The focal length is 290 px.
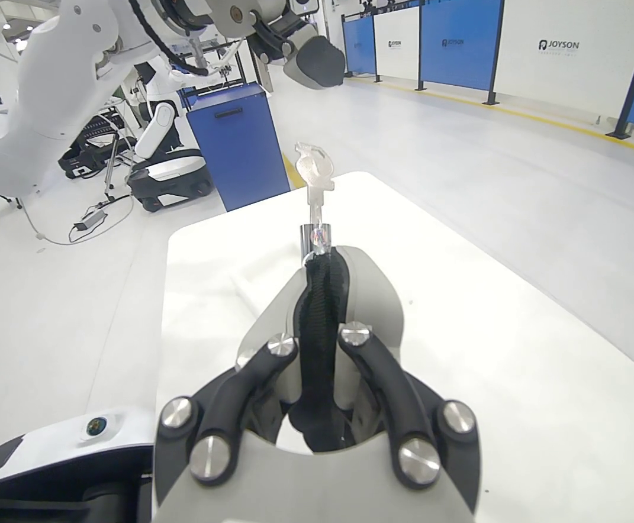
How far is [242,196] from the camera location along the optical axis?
5.545 feet

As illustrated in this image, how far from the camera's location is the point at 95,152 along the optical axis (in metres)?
3.337

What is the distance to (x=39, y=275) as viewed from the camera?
6.292 feet

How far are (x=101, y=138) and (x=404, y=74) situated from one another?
4.450 metres

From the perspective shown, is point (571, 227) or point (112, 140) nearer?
point (571, 227)

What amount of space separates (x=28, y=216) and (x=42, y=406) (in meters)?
2.755

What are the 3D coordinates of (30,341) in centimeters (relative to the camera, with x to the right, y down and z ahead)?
(-161.2, 45.0, 143.5)

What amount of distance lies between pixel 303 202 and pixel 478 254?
1.434 feet

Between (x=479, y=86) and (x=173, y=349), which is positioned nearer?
(x=173, y=349)

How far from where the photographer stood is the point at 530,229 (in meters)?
1.614

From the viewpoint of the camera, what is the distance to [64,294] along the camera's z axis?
5.596 ft

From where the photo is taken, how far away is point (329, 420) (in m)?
0.115

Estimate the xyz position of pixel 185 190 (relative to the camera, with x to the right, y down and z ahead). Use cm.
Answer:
(-109.8, -59.9, 235.1)

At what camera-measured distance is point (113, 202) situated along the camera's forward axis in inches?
105.93

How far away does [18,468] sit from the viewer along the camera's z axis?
1.939 ft

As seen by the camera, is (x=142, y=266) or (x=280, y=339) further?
(x=142, y=266)

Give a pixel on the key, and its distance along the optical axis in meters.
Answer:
[315, 173], 0.136 meters

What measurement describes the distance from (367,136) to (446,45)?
183.4 centimetres
